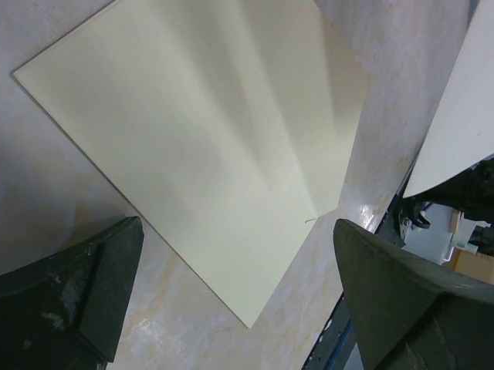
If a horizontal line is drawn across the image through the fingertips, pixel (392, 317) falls below it.
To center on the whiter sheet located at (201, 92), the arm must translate left.
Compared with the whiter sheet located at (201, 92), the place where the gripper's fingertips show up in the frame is lower.
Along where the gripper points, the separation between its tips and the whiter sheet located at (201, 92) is 6.1 cm.
